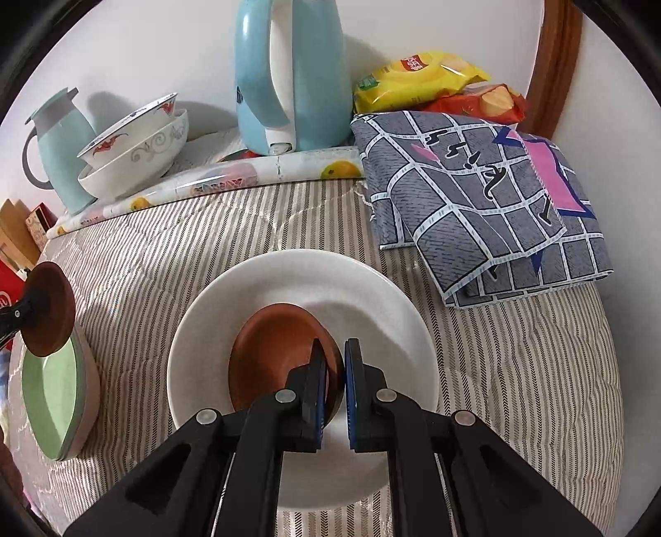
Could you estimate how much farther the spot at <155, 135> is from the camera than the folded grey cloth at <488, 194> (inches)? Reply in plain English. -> By about 1.1 inches.
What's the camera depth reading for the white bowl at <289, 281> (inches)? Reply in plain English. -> It's 5.2 inches away.
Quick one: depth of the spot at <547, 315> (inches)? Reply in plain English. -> I'd estimate 6.5 inches.
